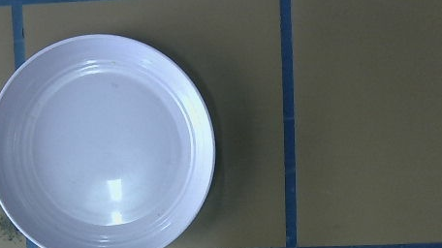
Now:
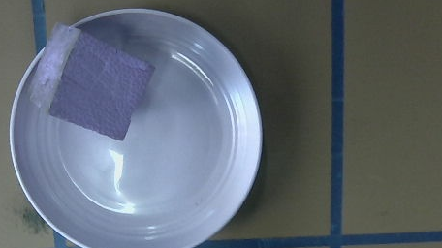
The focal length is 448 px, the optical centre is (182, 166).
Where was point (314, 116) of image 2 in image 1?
[268, 133]
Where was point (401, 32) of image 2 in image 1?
[347, 56]
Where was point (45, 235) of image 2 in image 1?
[18, 243]
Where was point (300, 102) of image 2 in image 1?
[255, 120]
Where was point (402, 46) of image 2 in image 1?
[348, 70]
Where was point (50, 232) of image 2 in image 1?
[23, 239]
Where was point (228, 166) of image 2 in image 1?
[187, 178]
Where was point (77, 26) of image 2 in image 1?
[48, 49]
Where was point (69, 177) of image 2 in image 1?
[41, 188]
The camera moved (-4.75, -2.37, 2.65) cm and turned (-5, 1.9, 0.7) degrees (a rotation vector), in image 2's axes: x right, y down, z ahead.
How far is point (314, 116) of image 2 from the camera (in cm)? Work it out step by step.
Match in image 1: (268, 133)
Lens distortion: small
Corrected for the turn = (268, 133) rotated by (5, -1.9, -0.7) degrees = (253, 93)
Parallax in x = 253 − 314 = -61 px
Pixels from centre = 253 − 182 = 71 px
Depth = (focal length × move right − pixels from centre × move ahead) / parallax = (448 × (-4.75) − 71 × 2.65) / (-61) = (-2128 − 188.15) / (-61) = -2316.15 / (-61) = 38.0 cm
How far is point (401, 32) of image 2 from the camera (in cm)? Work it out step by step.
Match in image 1: (347, 56)
Lens distortion: small
Corrected for the turn = (347, 56) rotated by (5, -1.9, -0.7) degrees = (333, 13)
Parallax in x = 333 − 401 = -68 px
Pixels from centre = 333 − 182 = 151 px
Depth = (focal length × move right − pixels from centre × move ahead) / parallax = (448 × (-4.75) − 151 × 2.65) / (-68) = (-2128 − 400.15) / (-68) = -2528.15 / (-68) = 37.2 cm
